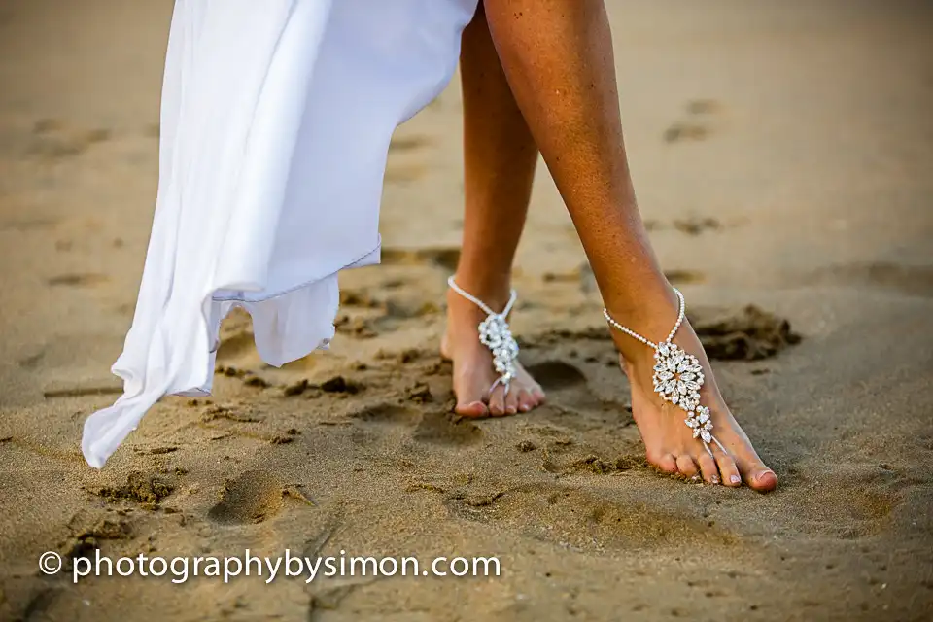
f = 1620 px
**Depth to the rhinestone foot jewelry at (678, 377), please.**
4.8 feet

